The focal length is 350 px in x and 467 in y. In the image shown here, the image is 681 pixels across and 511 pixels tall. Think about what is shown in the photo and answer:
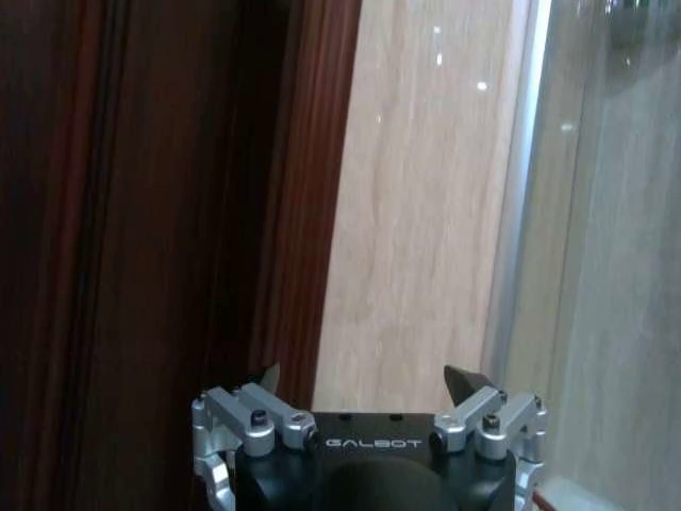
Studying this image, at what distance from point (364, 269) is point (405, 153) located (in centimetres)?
14.3

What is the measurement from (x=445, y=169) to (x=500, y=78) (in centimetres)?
22.2

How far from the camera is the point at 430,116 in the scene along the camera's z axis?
0.53 m

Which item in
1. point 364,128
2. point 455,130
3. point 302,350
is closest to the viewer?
point 302,350

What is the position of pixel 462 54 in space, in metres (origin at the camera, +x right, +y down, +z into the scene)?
(0.191, -0.249, 0.567)

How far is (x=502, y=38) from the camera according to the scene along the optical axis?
2.139 ft

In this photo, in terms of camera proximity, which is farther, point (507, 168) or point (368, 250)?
point (507, 168)

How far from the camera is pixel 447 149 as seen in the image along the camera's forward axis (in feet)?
1.86

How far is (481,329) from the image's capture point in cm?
71.9

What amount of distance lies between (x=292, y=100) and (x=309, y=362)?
0.626ft

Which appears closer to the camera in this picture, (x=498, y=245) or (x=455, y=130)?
(x=455, y=130)

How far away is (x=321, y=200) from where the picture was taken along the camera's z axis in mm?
367

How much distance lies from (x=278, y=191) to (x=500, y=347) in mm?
523

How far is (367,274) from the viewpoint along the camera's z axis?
1.542 feet

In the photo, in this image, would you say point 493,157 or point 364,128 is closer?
point 364,128

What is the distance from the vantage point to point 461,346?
65.9 cm

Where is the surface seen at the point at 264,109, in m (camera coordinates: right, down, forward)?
(-0.076, -0.106, 0.328)

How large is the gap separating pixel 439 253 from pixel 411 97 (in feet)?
0.65

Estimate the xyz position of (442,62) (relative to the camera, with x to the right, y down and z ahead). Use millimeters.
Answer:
(149, -226, 534)

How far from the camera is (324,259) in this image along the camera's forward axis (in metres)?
0.36

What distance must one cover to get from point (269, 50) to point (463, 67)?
37.0cm

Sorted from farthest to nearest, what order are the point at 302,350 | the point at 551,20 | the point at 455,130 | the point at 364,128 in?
the point at 551,20
the point at 455,130
the point at 364,128
the point at 302,350

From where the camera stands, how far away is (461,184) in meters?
0.61
